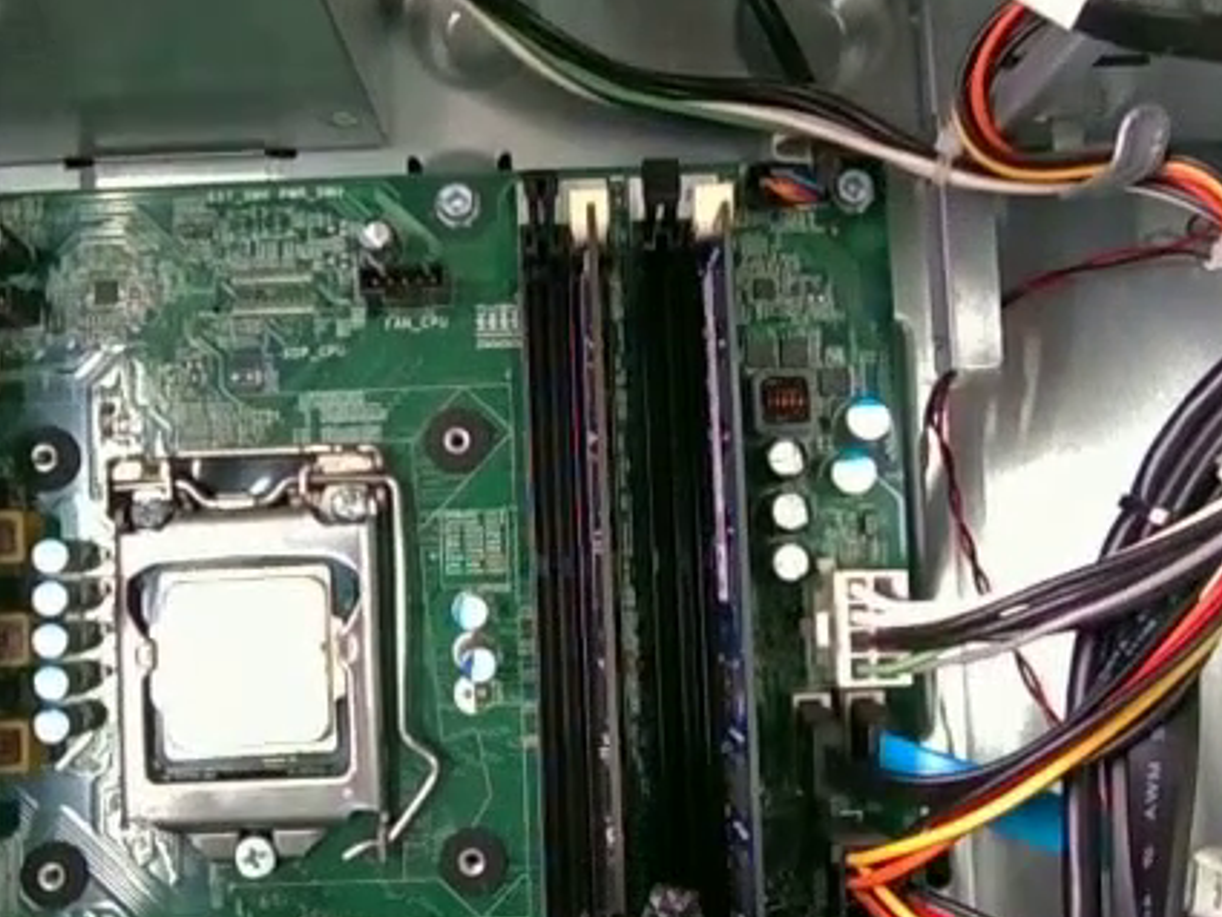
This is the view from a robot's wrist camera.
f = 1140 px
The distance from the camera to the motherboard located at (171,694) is 19.9 cm.
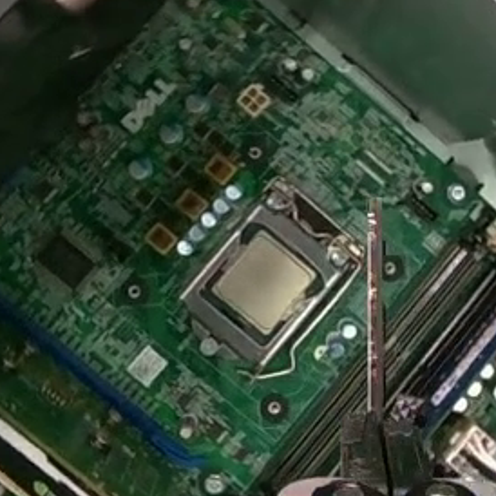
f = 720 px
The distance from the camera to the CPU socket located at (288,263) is 29.5 cm.
